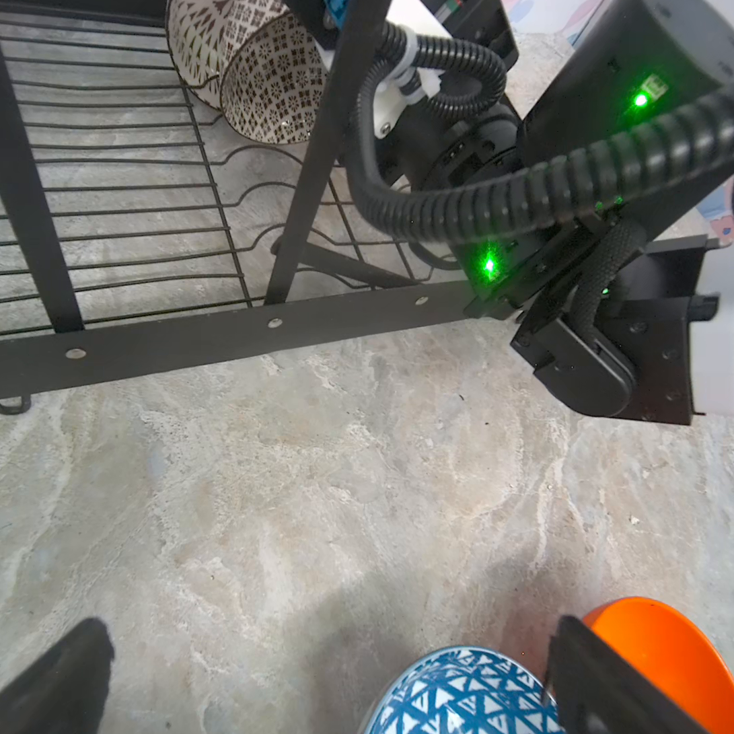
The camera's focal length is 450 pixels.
Are the fingers to the left of the white lattice-patterned bowl at (271, 84)?
=> No.
Is the straight-line distance from the robot's fingertips to the white petal-patterned bowl at (212, 30) more than 10 cm?
=> Yes.
